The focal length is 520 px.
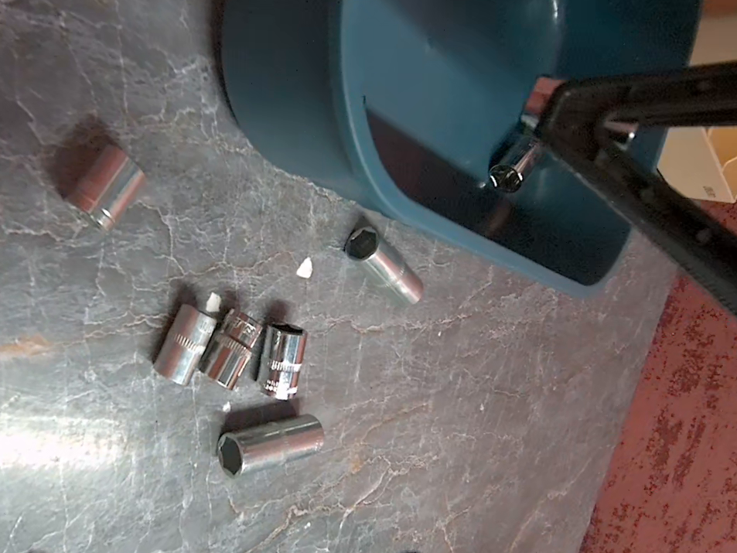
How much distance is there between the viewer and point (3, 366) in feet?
0.417

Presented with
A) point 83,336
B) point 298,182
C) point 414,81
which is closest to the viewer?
point 83,336

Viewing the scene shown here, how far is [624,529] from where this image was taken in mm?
756

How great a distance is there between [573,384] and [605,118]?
0.411 meters

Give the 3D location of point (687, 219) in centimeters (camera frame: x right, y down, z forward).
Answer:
(7.4, -1.3, 15.6)

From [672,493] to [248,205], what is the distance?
28.55 inches

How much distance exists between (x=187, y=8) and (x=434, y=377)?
241 mm

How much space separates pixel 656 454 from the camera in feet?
2.481

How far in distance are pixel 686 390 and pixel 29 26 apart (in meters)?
0.799

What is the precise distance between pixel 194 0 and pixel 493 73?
18.2 centimetres

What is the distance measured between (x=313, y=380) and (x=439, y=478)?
0.166 m

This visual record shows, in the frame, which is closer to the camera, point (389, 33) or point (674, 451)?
point (389, 33)

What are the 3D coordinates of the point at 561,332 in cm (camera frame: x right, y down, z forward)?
(14.5, 4.3, 48.2)

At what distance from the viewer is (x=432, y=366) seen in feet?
1.078

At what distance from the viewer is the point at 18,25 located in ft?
0.378

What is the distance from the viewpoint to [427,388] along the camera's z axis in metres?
0.329

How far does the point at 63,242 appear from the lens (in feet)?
0.443

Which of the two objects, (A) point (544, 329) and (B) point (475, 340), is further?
(A) point (544, 329)

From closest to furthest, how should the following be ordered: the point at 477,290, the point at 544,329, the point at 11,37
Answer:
the point at 11,37 → the point at 477,290 → the point at 544,329

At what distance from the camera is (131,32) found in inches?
5.52

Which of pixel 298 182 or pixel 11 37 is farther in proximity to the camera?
pixel 298 182

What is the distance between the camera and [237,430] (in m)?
0.210

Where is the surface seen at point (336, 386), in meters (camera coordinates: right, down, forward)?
(-0.017, 0.050, 0.258)
